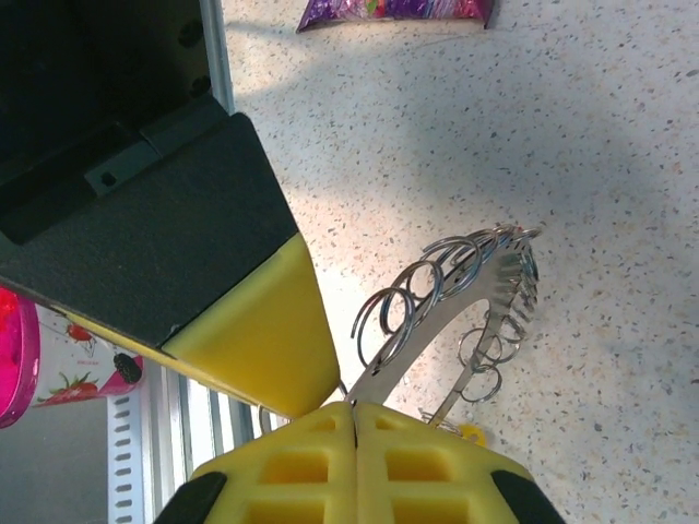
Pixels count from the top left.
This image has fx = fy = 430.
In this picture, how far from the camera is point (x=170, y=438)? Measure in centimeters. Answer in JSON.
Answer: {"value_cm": 32.5}
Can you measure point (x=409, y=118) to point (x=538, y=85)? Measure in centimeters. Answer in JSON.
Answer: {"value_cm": 8.5}
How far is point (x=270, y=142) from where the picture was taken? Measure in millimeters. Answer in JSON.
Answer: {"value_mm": 352}
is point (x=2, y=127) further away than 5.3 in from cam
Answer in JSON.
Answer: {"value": false}
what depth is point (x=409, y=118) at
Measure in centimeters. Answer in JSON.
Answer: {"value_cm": 30.1}
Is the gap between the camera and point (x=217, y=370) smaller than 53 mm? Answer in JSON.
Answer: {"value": false}
